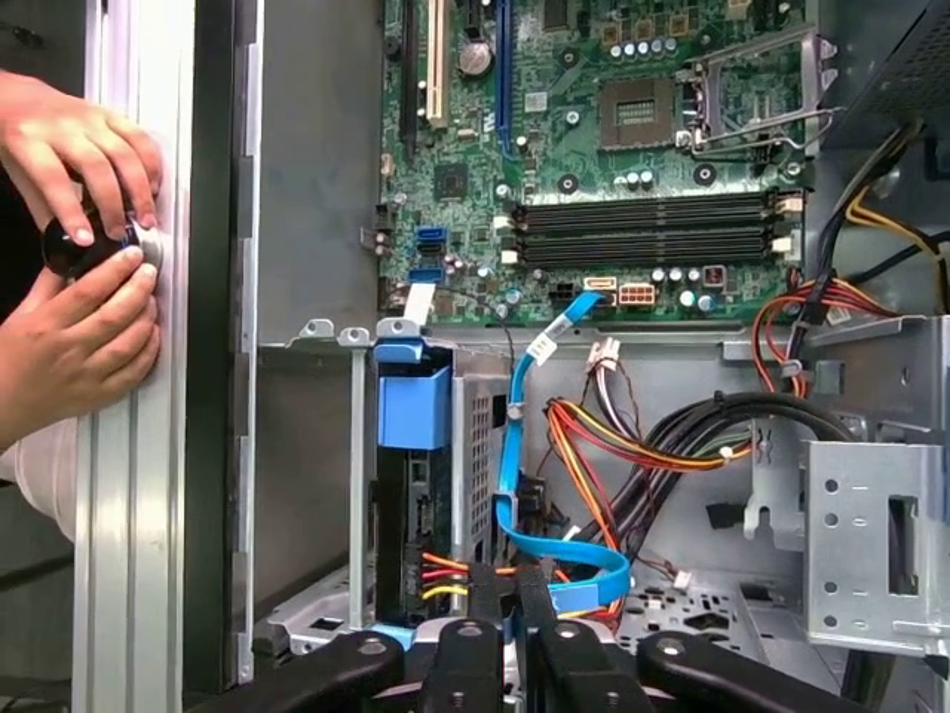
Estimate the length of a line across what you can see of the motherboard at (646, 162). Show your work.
Actual size ≈ 24.4 cm
Edge pixels: (382, 162), (806, 162)
Apparent size = 806 - 382 = 424 px
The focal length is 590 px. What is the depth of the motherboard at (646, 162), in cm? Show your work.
Distance from the camera = focal length · actual size / apparent size = 590 · 24.4 / 424 = 34.0 cm
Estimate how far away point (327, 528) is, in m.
0.319
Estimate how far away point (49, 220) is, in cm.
42.7
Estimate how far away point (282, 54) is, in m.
0.286
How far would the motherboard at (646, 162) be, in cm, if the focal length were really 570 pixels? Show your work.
Distance from the camera = focal length · actual size / apparent size = 570 · 24.4 / 424 = 32.8 cm
